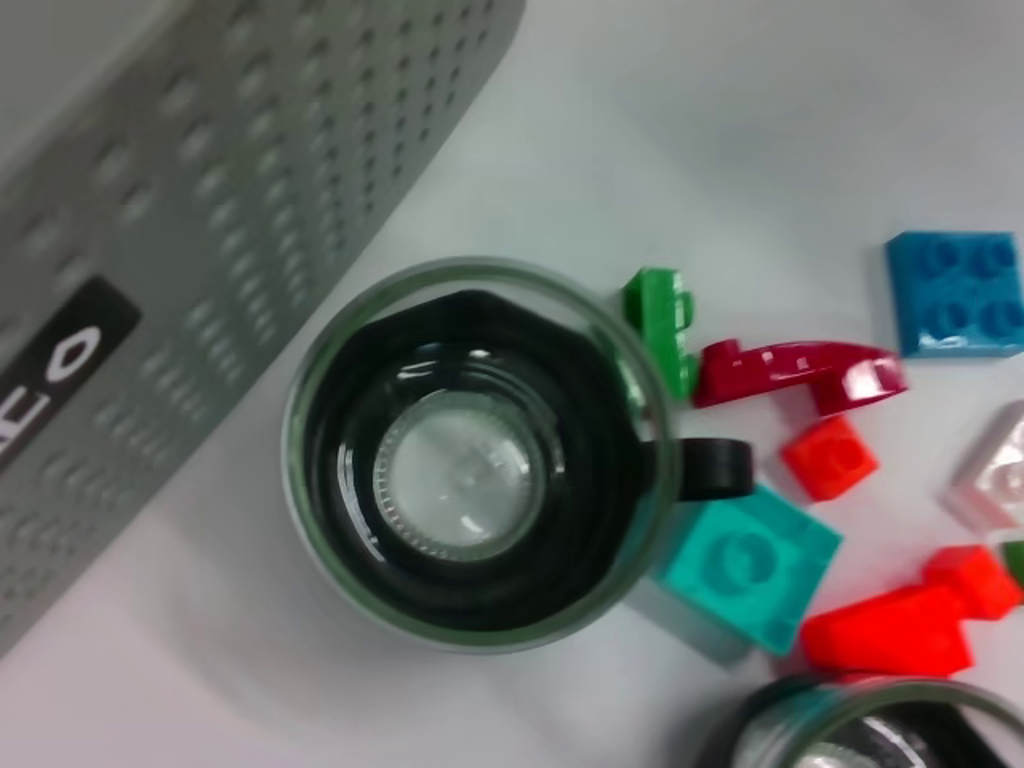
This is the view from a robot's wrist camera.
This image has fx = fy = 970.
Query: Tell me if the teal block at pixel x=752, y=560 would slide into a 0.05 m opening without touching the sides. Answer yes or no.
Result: Yes.
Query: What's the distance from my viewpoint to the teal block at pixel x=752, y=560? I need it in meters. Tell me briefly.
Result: Approximately 0.224 m.
